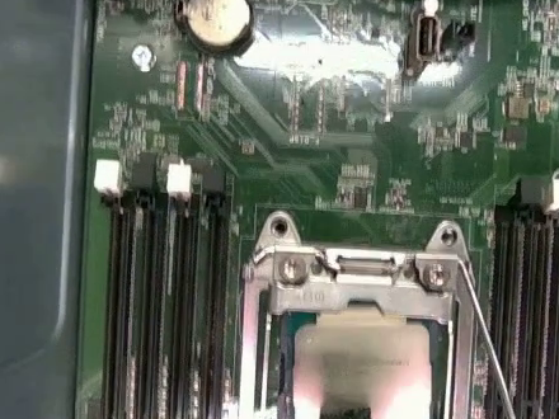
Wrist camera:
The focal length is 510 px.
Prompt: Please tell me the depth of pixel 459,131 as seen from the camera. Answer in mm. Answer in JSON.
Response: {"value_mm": 165}

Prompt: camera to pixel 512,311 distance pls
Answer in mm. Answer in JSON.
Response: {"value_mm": 159}

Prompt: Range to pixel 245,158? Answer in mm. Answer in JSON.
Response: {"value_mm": 166}

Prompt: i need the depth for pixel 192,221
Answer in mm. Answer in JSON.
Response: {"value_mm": 162}

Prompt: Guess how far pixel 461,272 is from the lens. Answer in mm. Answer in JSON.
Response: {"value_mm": 160}

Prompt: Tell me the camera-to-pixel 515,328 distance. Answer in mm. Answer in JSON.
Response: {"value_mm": 159}

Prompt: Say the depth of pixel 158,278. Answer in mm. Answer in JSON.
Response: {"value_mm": 162}

